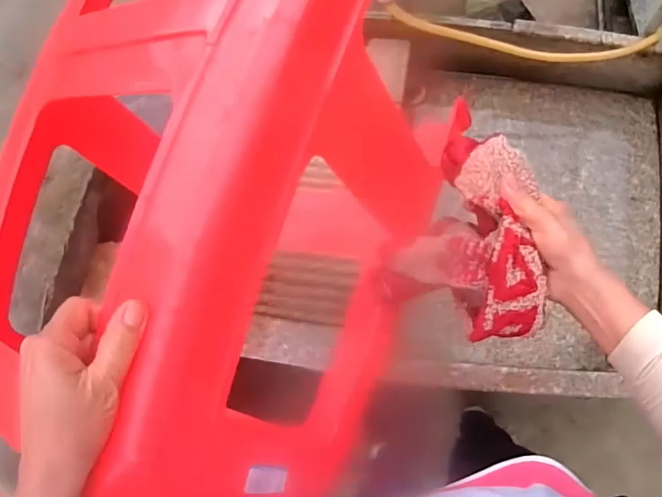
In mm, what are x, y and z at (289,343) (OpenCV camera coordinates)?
(-61, 136, 767)

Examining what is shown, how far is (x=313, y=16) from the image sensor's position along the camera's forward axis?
0.33 m

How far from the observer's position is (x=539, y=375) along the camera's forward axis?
2.287 feet

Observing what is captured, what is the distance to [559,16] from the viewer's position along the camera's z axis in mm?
1727

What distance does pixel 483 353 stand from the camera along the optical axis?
0.83 meters

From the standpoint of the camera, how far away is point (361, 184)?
16.35 inches

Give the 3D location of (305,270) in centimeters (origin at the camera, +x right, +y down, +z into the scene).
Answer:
(-4.0, 3.3, 82.7)

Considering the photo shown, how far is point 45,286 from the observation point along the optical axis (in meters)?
0.80

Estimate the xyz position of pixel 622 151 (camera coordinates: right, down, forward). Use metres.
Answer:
(0.549, -0.175, 0.903)

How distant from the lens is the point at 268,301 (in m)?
0.80

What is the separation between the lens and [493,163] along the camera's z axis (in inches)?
17.66

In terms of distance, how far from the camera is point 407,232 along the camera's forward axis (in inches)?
18.54
